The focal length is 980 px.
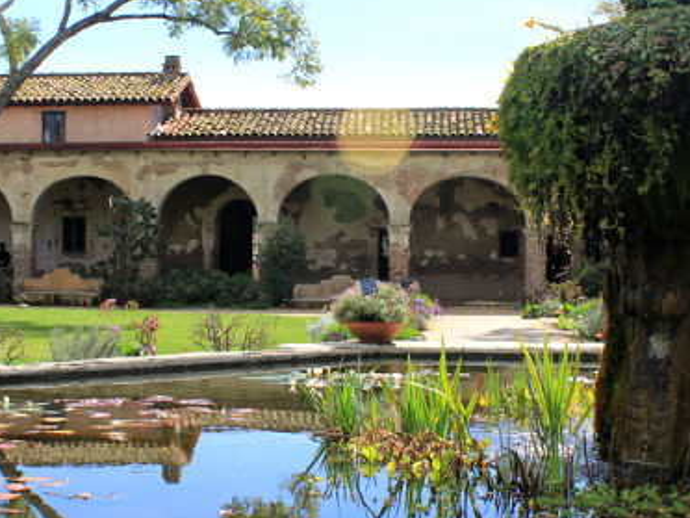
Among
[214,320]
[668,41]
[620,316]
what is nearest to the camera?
[668,41]

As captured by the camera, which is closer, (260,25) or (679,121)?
(679,121)

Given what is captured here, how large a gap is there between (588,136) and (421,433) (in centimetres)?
152

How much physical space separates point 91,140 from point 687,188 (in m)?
21.6

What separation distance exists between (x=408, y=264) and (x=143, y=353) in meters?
14.6

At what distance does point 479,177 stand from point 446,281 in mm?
3085

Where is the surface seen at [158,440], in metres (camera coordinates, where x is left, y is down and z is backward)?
(0.89, 0.87, -4.68)

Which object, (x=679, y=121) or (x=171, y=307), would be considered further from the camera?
(x=171, y=307)

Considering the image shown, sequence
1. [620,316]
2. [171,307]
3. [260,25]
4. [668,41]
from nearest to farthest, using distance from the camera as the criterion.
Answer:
[668,41]
[620,316]
[260,25]
[171,307]

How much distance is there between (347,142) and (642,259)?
18.5 meters

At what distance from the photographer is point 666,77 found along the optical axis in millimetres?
3461

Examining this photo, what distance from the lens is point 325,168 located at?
2220cm

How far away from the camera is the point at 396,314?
31.1 feet

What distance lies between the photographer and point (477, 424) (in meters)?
5.32

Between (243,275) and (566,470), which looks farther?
(243,275)

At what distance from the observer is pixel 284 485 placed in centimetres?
388

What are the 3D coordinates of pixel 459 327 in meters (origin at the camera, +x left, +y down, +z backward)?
(-1.72, 1.04, -14.84)

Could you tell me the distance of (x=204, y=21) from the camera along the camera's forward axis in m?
16.7

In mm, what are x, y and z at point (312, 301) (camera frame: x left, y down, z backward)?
(690, 903, -20769)

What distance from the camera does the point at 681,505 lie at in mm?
3445

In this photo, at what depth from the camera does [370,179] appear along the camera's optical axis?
2210cm

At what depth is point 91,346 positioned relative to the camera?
8010 mm

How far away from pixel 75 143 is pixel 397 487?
66.5ft
